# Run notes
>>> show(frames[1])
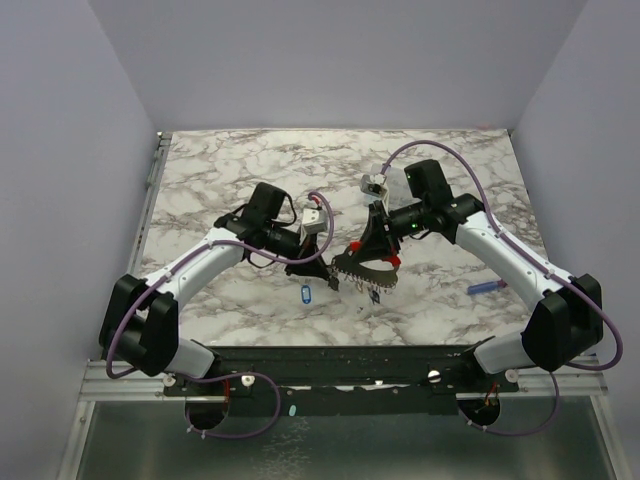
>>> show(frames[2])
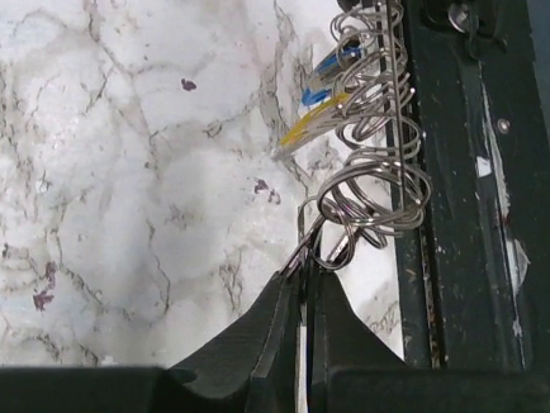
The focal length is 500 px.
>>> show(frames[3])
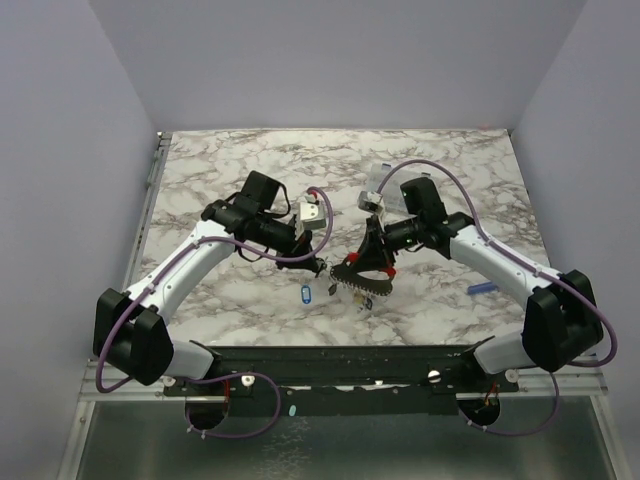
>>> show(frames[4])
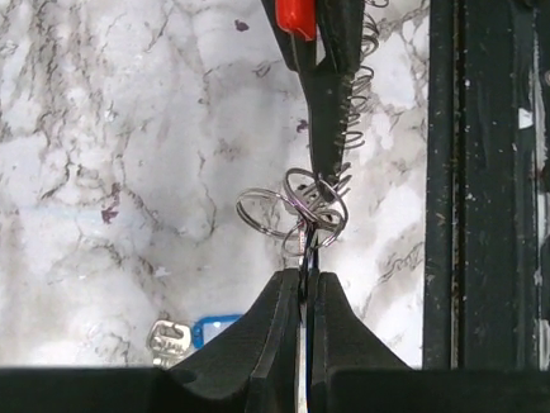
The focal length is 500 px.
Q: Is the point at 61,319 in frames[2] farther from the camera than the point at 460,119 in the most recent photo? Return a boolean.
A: False
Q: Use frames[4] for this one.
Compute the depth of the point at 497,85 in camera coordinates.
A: 375 millimeters
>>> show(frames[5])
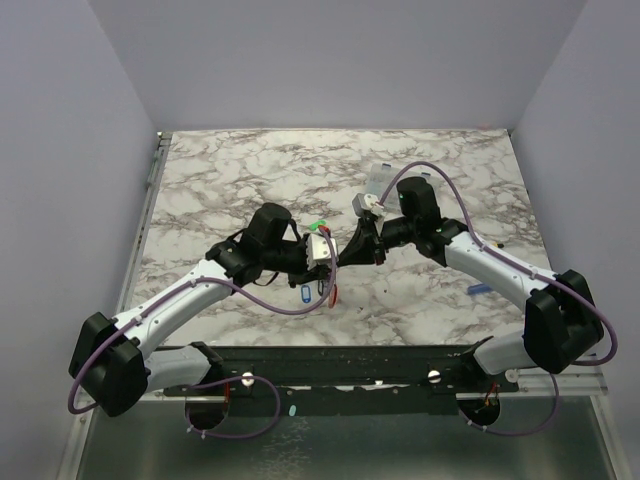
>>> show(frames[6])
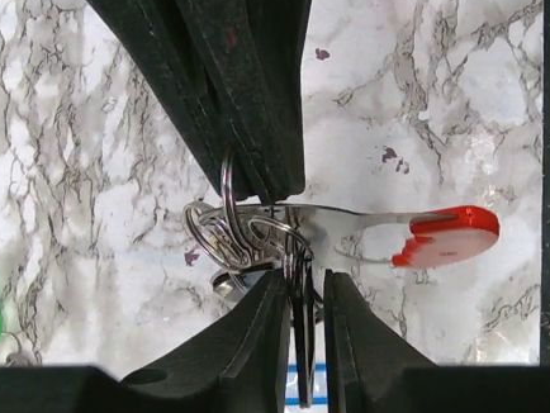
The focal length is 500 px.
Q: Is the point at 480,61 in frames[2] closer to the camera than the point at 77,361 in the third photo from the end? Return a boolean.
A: False
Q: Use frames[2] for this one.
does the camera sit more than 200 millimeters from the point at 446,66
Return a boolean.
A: True
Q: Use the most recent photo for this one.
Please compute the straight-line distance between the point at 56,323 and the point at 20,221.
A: 70 millimeters
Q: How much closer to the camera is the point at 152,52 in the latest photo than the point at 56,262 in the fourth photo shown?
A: 215 millimeters
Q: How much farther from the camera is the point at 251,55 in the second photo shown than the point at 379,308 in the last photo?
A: 60 millimeters
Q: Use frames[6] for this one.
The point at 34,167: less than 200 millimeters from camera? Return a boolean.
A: False
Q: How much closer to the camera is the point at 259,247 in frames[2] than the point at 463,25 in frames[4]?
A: 73 millimeters
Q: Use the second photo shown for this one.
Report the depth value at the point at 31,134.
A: 291 millimeters
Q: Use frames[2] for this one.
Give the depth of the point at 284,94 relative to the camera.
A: 343 millimeters
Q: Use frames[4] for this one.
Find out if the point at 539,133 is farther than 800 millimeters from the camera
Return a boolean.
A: False
